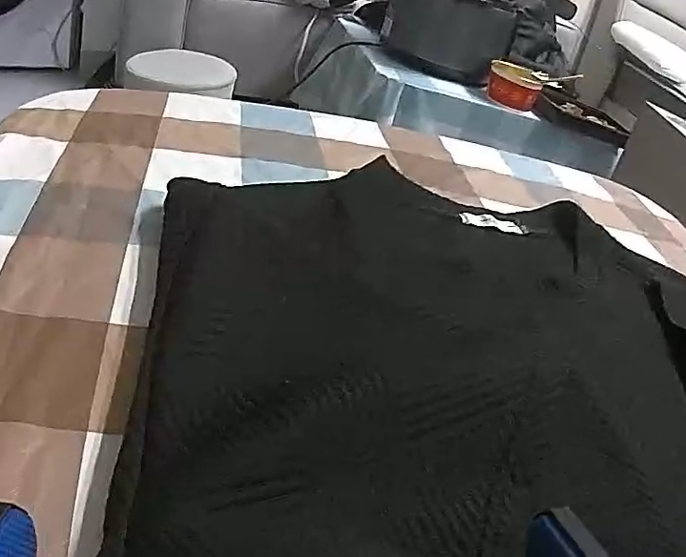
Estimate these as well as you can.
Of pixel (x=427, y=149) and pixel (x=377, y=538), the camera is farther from pixel (x=427, y=149).
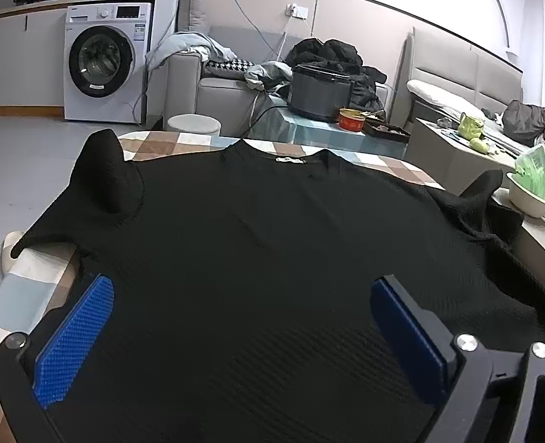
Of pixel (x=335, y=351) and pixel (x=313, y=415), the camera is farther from pixel (x=335, y=351).
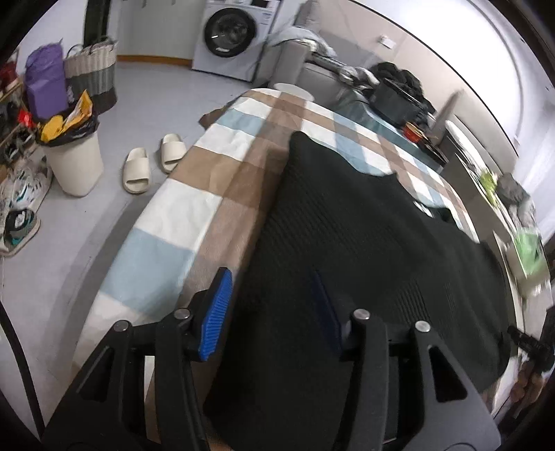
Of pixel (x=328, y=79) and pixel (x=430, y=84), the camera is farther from pixel (x=430, y=84).
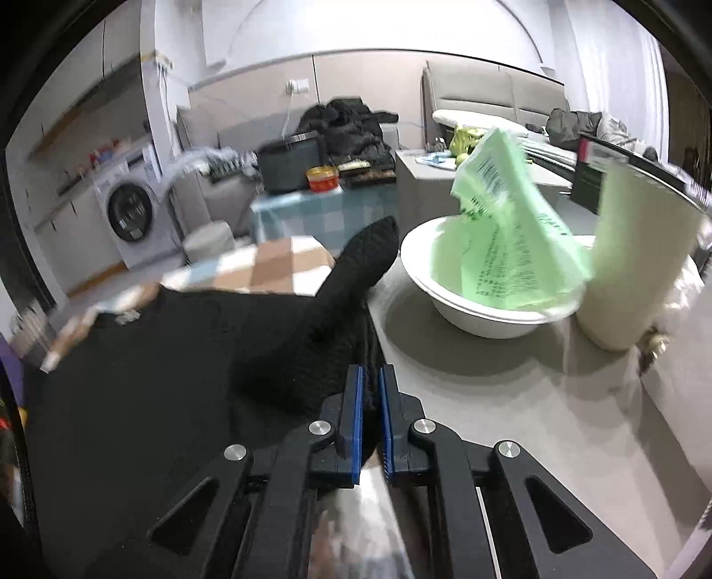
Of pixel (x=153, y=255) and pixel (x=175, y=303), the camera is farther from pixel (x=153, y=255).
